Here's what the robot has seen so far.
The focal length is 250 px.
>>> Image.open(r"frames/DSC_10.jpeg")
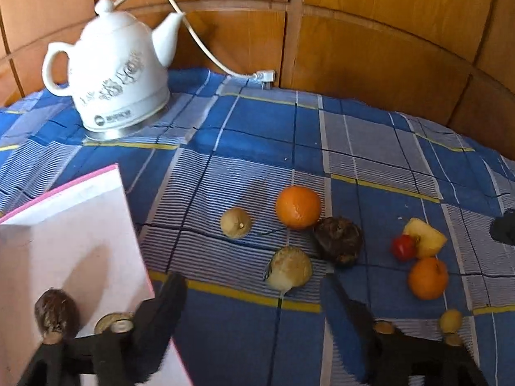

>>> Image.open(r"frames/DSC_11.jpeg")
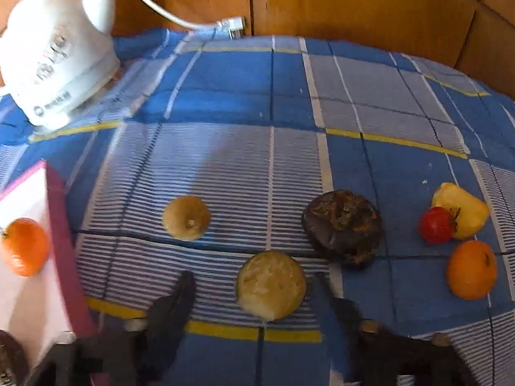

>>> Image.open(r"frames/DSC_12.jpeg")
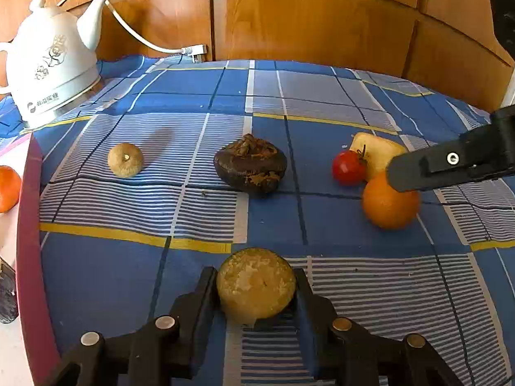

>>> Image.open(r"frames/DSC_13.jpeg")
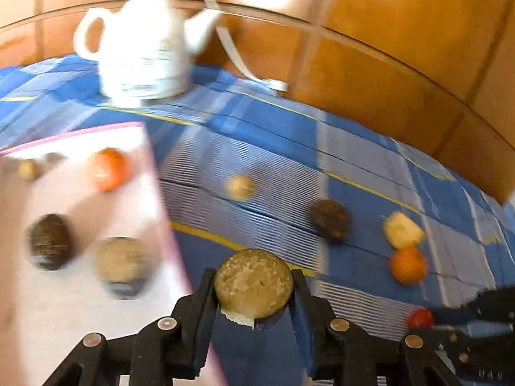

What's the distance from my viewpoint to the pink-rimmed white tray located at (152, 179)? 7.6 inches.
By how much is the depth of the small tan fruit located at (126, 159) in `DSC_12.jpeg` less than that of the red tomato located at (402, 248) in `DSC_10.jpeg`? 1.9 inches.
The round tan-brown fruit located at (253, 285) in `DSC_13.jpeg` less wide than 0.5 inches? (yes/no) No.
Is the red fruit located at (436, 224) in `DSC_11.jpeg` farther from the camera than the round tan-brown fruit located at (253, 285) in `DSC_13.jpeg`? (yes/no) Yes.
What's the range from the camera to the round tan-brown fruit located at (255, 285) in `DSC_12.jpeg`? 3.9 inches.
